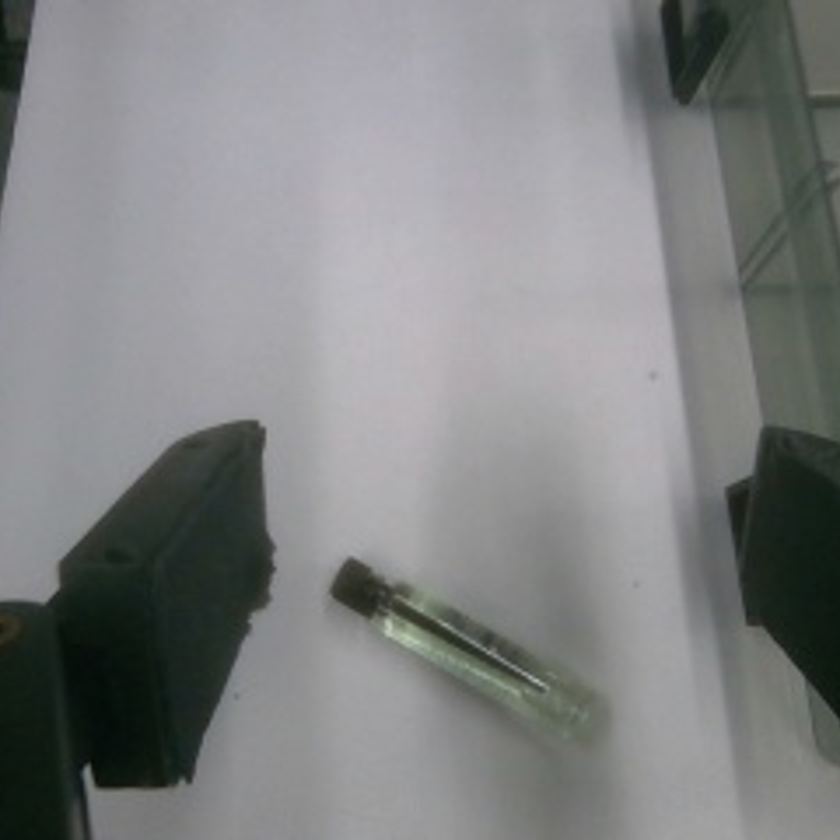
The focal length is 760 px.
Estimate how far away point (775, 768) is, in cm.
13.9
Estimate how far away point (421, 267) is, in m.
0.168
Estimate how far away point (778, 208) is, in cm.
13.7
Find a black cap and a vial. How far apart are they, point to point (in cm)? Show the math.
Black cap: at (358, 586), depth: about 14.5 cm
Vial: at (526, 684), depth: about 14.2 cm
Offset across the image: about 3.6 cm
Depth offset = 14.5 - 14.2 = 0.3 cm
Distance = sqrt(offset across the image^2 + depth offset^2) = sqrt(3.6^2 + 0.3^2) = 3.6 cm
